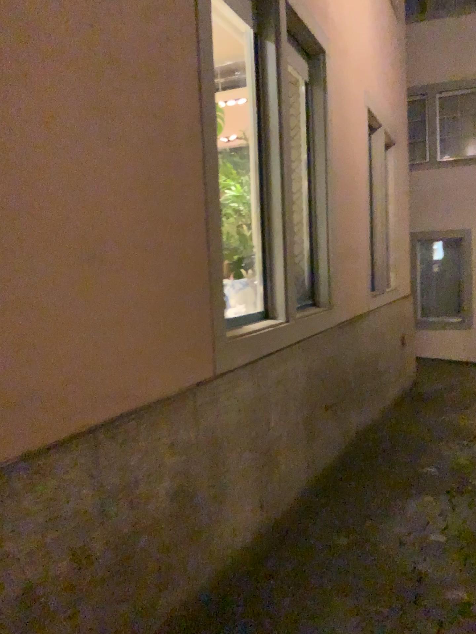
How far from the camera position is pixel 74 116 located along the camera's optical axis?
1617 millimetres

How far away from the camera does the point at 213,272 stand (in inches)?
97.4

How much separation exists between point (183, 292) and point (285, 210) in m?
1.40

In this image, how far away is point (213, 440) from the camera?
2.38 meters

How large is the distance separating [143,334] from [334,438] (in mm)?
2713

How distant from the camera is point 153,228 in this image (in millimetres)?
2023

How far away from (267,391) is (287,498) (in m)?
0.73

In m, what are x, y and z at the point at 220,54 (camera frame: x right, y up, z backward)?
(-0.11, 1.66, -3.43)

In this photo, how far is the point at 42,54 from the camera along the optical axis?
4.93ft

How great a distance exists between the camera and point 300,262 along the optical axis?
378cm

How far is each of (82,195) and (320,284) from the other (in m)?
2.80

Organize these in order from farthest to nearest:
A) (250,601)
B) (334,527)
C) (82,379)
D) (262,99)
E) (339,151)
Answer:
1. (339,151)
2. (262,99)
3. (334,527)
4. (250,601)
5. (82,379)

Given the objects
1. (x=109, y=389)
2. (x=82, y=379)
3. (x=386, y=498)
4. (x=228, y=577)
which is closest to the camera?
(x=82, y=379)

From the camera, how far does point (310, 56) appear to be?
4.01 metres

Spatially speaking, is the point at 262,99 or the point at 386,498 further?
the point at 386,498

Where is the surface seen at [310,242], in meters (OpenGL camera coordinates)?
(0.57, 0.52, -4.11)

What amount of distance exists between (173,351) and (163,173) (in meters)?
0.71

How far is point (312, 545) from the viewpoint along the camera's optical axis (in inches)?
112

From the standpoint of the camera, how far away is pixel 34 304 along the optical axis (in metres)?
1.46

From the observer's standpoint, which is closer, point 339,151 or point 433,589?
point 433,589

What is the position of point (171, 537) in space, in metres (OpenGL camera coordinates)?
(-0.25, -0.87, -2.03)

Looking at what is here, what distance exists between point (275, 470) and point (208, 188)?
5.41 feet
